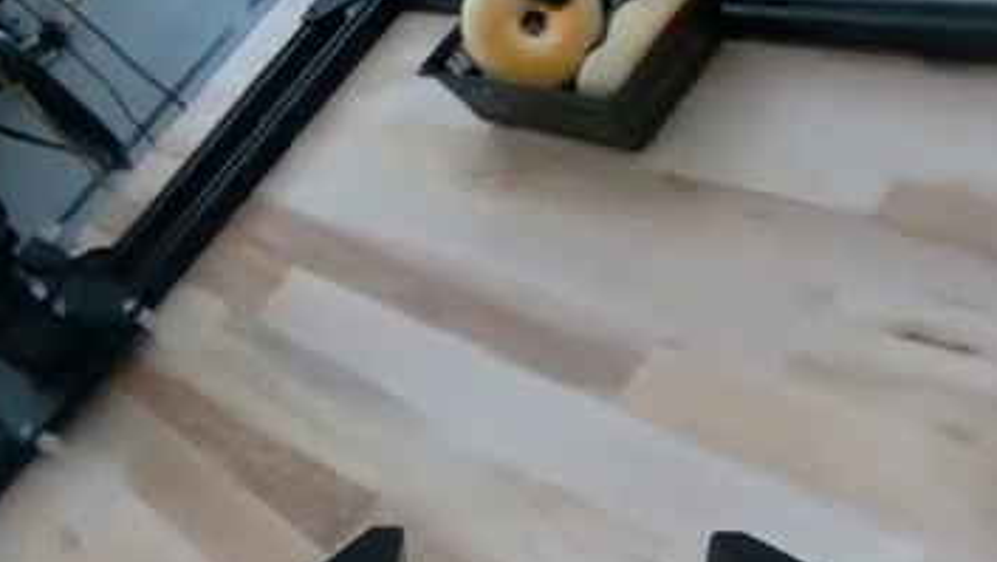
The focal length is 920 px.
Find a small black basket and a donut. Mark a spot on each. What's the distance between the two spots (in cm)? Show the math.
Small black basket: at (619, 120), depth ≈ 48.9 cm
Donut: at (523, 38), depth ≈ 50.1 cm
Gap in the image plane ≈ 7.0 cm
Depth gap = 50.1 - 48.9 = 1.2 cm
Straight-line distance = sqrt(gap in the image plane^2 + depth gap^2) = sqrt(7.0^2 + 1.2^2) = 7.1 cm
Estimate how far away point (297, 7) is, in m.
0.808
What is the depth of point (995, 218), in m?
0.384
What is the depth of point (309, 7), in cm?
74.5
